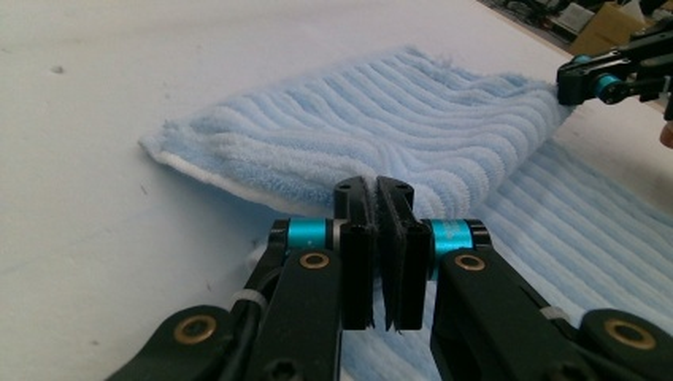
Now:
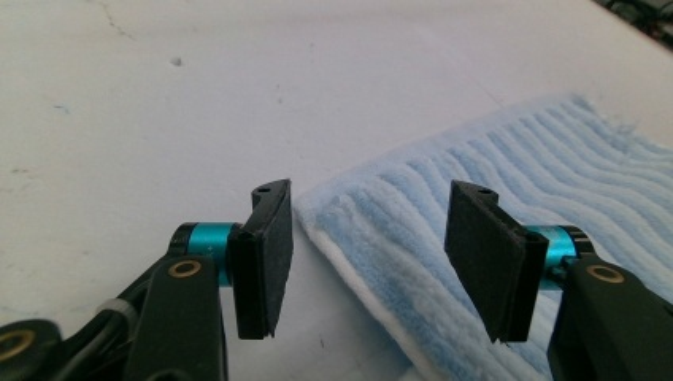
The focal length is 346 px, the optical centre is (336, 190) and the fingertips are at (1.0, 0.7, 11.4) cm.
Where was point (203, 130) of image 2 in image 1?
[89, 128]
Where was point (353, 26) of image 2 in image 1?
[240, 27]
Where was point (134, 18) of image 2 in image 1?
[7, 32]
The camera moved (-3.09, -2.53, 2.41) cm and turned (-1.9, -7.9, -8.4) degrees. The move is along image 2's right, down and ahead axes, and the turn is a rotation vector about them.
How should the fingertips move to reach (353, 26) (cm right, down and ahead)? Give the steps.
In image 1: (240, 27)
Lens distortion: small
Corrected for the turn = (240, 27) rotated by (1.9, 7.9, 8.4) degrees = (314, 8)
Shift in x = 314 - 353 = -39 px
Pixels from centre = 314 - 336 = -22 px
Depth = (focal length × move right - pixels from centre × move ahead) / shift = (346 × (-3.09) - (-22) × 2.41) / (-39) = (-1069.14 - (-53.02)) / (-39) = -1016.12 / (-39) = 26.1 cm
Right of the camera = (x - centre x) × depth / focal length = (353 - 336) × 26.1 / 346 = 1.3 cm
Down from the camera = (y - centre y) × depth / focal length = (26 - 190) × 26.1 / 346 = -12.4 cm
From the fingertips = (right, down, depth) - fingertips = (1.3, -12.4, 26.1) - (1.0, 0.7, 11.4) = (0.3, -13.1, 14.7) cm
Between the fingers? no
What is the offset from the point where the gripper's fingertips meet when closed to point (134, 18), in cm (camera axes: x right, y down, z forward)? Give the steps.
In image 1: (7, 32)
Lens distortion: small
Corrected for the turn = (7, 32) rotated by (1.9, 7.9, 8.4) degrees = (107, -4)
Shift in x = 107 - 134 = -27 px
Pixels from centre = 107 - 336 = -229 px
Depth = (focal length × move right - pixels from centre × move ahead) / shift = (346 × (-3.09) - (-229) × 2.41) / (-27) = (-1069.14 - (-551.89)) / (-27) = -517.25 / (-27) = 19.2 cm
Right of the camera ≈ -11.4 cm
Down from the camera ≈ -9.7 cm
From the fingertips = (right, down, depth) - fingertips = (-11.4, -9.7, 19.2) - (1.0, 0.7, 11.4) = (-12.4, -10.4, 7.8) cm
Between the fingers? no
